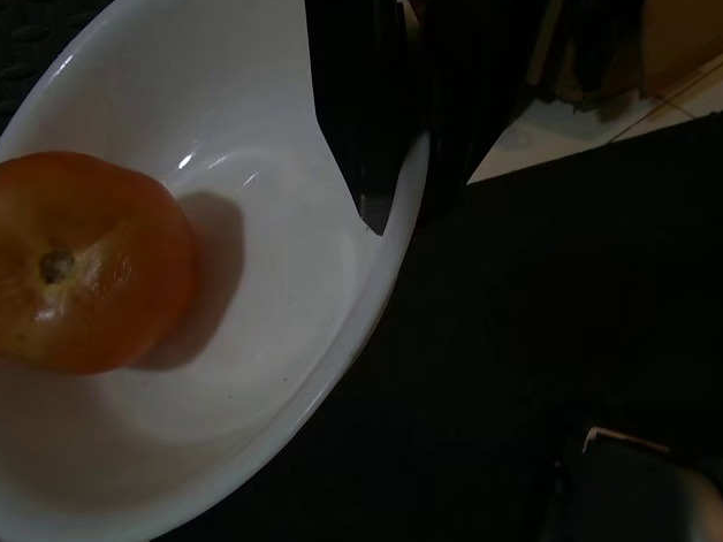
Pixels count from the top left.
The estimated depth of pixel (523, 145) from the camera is 58 cm.
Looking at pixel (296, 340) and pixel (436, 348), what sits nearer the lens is pixel (296, 340).
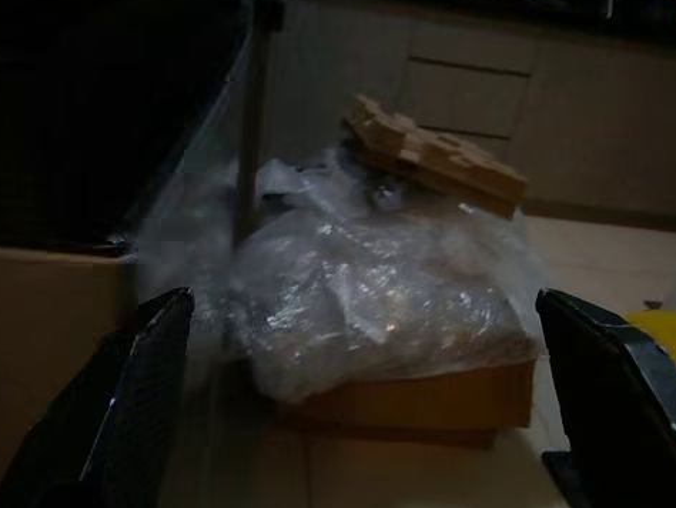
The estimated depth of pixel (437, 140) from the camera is 112 cm.
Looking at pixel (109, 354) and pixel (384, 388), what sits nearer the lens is pixel (109, 354).
